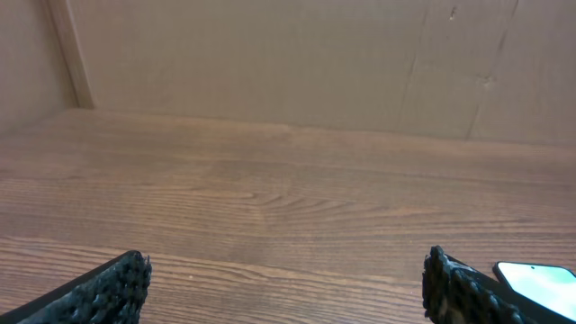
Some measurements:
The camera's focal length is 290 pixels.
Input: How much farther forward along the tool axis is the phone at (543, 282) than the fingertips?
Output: ~13.8 centimetres
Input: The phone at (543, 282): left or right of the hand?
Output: Right
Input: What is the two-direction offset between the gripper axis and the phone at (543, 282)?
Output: Right 25.5 centimetres, down 16.2 centimetres
